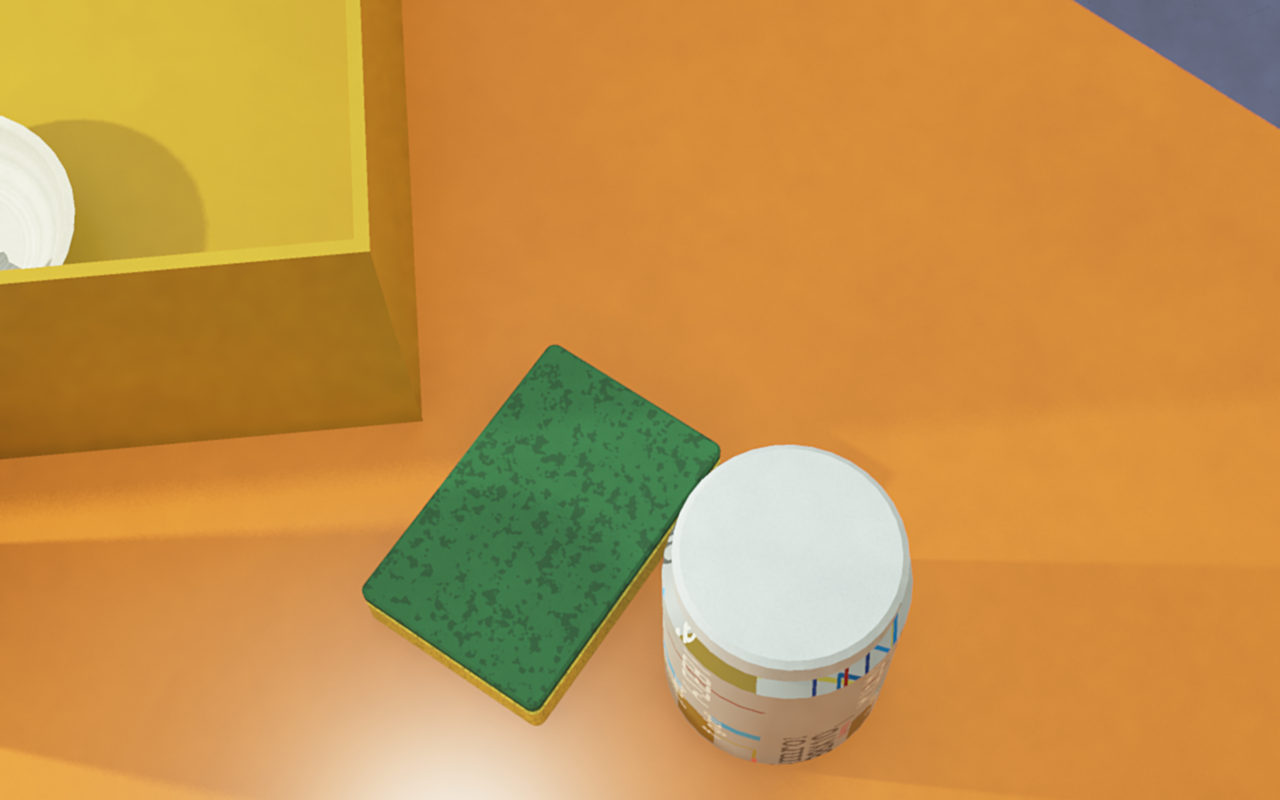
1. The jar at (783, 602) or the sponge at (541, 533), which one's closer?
jar
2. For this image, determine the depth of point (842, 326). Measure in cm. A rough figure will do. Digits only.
66
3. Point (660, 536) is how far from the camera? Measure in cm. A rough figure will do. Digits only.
60
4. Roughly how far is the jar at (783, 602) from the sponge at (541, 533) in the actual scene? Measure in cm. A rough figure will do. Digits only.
12
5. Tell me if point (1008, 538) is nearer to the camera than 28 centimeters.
no
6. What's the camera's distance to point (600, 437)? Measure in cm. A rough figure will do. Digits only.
61
